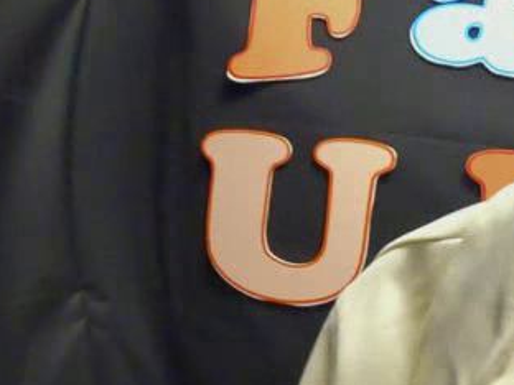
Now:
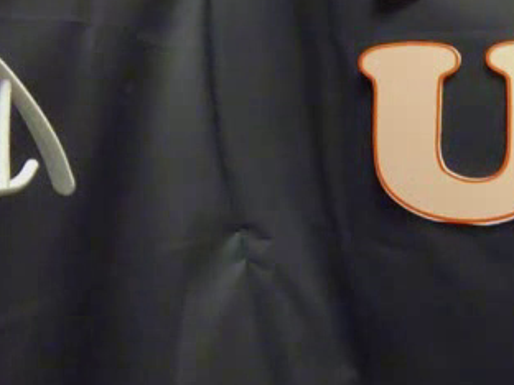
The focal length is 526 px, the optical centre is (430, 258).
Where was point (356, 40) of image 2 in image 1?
[203, 121]
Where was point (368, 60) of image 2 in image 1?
[209, 143]
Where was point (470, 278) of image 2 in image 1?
[282, 352]
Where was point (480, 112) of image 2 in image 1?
[303, 202]
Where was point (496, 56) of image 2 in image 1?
[323, 151]
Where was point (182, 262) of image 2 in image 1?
[27, 317]
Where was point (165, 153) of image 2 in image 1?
[20, 213]
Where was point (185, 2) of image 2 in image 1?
[58, 63]
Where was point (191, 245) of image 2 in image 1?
[37, 302]
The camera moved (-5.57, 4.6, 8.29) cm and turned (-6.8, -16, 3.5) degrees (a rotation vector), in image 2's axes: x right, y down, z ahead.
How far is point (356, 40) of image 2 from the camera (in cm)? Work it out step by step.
Same point in image 1: (203, 121)
Lens distortion: too large to triangulate
Depth ~ 77.1 cm
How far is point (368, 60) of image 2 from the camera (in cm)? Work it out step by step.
Same point in image 1: (209, 143)
Lens distortion: too large to triangulate
Depth ~ 76.1 cm
